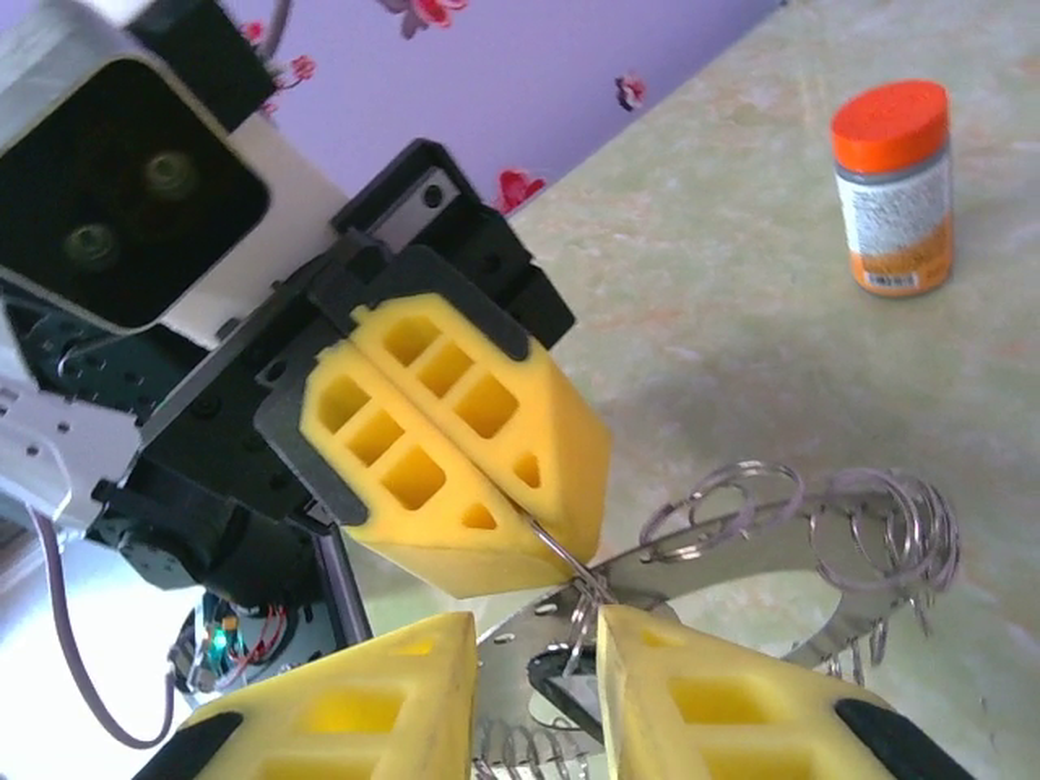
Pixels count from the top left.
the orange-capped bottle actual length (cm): 11.5
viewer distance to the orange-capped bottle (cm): 30.0
